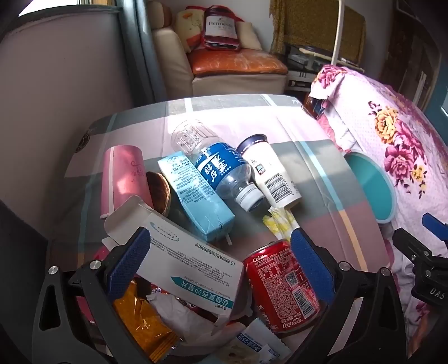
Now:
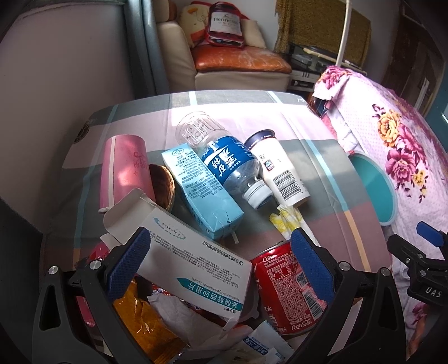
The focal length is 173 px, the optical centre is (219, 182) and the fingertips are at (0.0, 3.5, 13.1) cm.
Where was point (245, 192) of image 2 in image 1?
[237, 196]
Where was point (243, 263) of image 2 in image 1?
[235, 263]
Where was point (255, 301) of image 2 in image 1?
[248, 300]
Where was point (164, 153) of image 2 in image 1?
[160, 161]
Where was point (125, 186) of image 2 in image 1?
[123, 193]
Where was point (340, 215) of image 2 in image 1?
[334, 215]
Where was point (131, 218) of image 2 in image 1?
[130, 222]
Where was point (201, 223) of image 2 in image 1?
[195, 226]
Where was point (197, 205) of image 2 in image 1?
[191, 209]
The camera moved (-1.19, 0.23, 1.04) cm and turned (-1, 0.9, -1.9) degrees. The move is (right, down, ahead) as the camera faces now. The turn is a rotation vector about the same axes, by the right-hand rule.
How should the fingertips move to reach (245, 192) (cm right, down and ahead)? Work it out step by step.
Match in image 1: (237, 196)
Lens distortion: small
Without the rotation = (237, 196) rotated by (1, -0.9, 1.9) degrees = (234, 193)
Shift in x = 234 - 245 = -11 px
Pixels from centre = 234 - 219 = 15 px
Depth = (focal length * move right - pixels from centre * move ahead) / shift = (173 * (-1.19) - 15 * 1.04) / (-11) = (-205.87 - 15.6) / (-11) = -221.47 / (-11) = 20.1 cm
Right of the camera = (x - centre x) * depth / focal length = (245 - 219) * 20.1 / 173 = 3.0 cm
Down from the camera = (y - centre y) * depth / focal length = (192 - 182) * 20.1 / 173 = 1.2 cm
From the fingertips = (right, down, depth) - fingertips = (3.0, 1.2, 20.1) - (0.0, 3.5, 13.1) = (3.0, -2.3, 7.0) cm
Between the fingers? no
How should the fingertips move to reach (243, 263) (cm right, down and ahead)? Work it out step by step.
Match in image 1: (235, 263)
Lens distortion: too large to triangulate
Depth by eye ~ 14.5 cm
Right of the camera ~ 2.2 cm
Down from the camera ~ 7.4 cm
From the fingertips = (right, down, depth) - fingertips = (2.2, 7.4, 14.5) - (0.0, 3.5, 13.1) = (2.2, 3.9, 1.4) cm
Between the fingers? no
